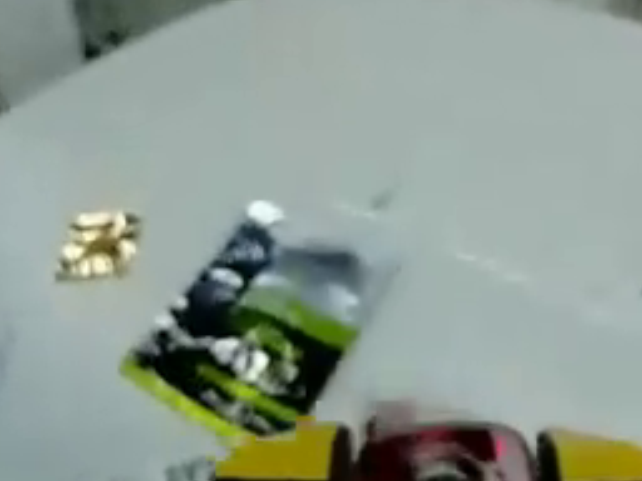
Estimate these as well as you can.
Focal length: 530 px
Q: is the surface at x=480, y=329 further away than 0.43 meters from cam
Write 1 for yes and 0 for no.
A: 0
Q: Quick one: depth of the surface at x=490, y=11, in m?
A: 0.711
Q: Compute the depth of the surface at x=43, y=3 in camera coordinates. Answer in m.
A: 1.695
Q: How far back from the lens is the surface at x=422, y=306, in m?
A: 0.330
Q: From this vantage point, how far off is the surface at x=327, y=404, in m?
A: 0.287
